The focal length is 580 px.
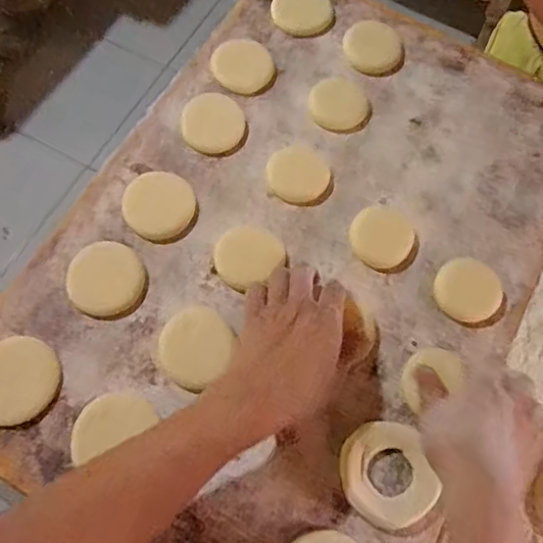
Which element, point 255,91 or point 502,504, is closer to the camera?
point 502,504

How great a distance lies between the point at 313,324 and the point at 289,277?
0.053m

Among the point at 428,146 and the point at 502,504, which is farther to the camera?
the point at 428,146

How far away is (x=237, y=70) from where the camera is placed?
24.74 inches

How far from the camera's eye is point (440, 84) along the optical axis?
637 mm

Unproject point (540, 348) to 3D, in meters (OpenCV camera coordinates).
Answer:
(0.252, 0.069, 0.551)

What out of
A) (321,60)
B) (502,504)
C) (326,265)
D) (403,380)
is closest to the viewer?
(502,504)

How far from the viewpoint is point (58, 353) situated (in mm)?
539

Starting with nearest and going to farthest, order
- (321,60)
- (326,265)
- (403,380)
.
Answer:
(403,380), (326,265), (321,60)

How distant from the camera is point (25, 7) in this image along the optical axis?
1.745 m

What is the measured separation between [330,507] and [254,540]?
0.214 ft

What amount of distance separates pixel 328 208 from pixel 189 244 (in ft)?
0.487

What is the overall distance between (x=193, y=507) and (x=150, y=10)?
1805 millimetres

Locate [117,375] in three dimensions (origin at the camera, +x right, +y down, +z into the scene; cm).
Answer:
(-13.4, 8.8, 53.2)

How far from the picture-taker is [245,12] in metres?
0.676

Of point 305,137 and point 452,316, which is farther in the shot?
point 305,137

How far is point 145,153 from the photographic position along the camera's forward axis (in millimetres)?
613

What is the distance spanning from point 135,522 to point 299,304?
194 millimetres

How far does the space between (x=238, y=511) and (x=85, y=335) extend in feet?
0.663

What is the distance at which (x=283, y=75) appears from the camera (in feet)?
2.085

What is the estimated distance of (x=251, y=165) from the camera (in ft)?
1.984

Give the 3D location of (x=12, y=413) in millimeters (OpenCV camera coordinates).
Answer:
(-218, 117, 516)

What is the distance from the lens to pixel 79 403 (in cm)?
52.3
